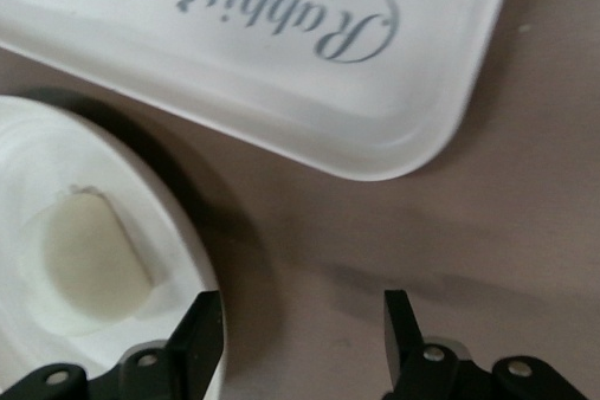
Vertical direction of the bun from the plate at (x=10, y=144) in the frame: down
To sit at the horizontal centre of the frame, the bun should move right.
